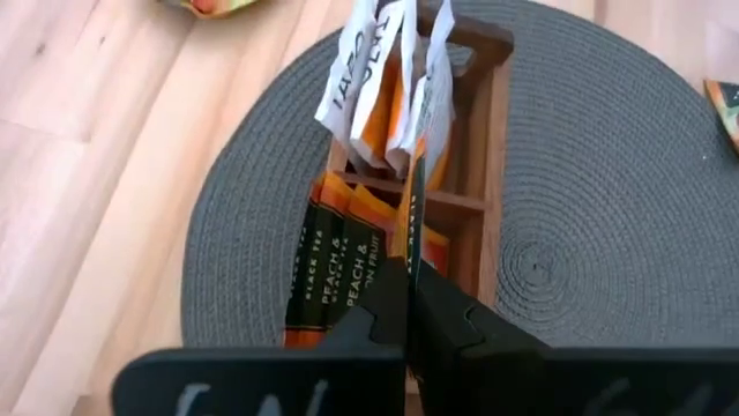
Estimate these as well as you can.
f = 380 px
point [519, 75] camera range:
24.4 centimetres.
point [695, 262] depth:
23.0 centimetres.
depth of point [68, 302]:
17.2 centimetres.
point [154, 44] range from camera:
21.1 centimetres.
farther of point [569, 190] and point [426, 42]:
Point [569, 190].
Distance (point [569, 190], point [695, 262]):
9.2 centimetres.
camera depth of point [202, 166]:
19.8 centimetres.
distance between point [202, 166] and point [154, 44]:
8.1 centimetres.
